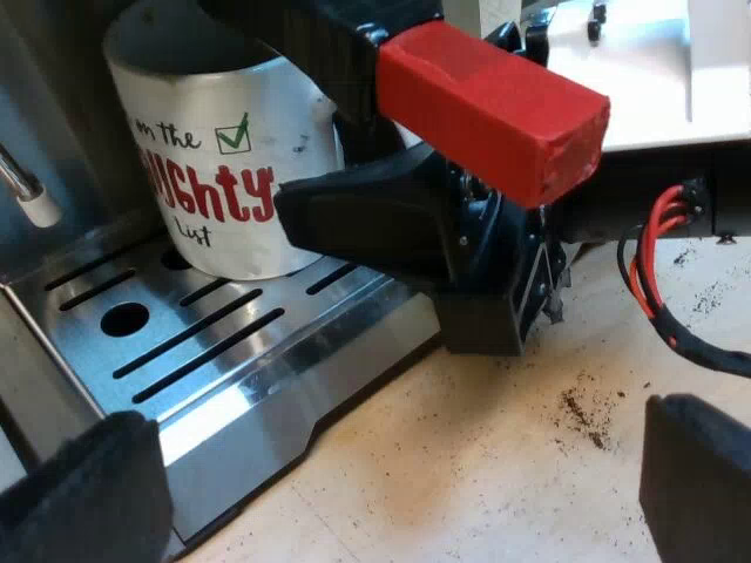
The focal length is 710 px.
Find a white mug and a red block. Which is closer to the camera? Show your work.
White mug: at (230, 123), depth ≈ 23.8 cm
Red block: at (514, 122), depth ≈ 12.8 cm
Compare the depths: 12.8 < 23.8
Closer: red block
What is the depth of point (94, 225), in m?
0.314
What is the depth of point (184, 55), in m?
0.243
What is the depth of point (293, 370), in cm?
26.5
